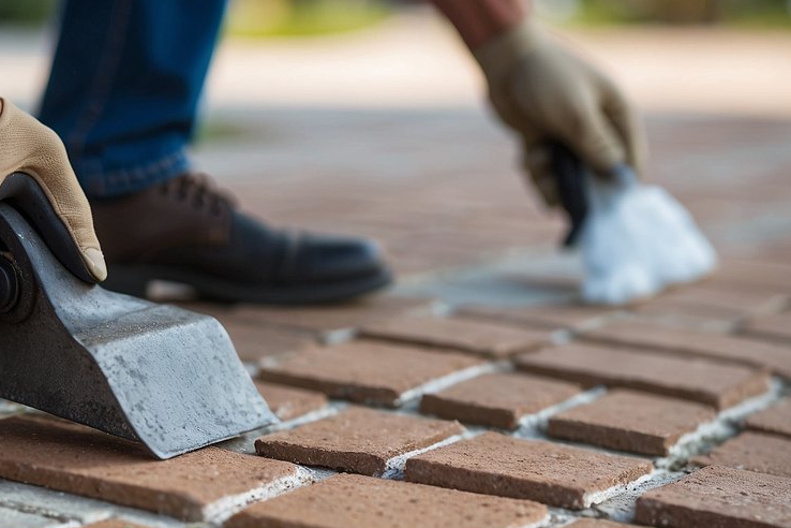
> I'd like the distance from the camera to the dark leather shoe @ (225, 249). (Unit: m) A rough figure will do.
1.77 m
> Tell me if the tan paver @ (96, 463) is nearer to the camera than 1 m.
no
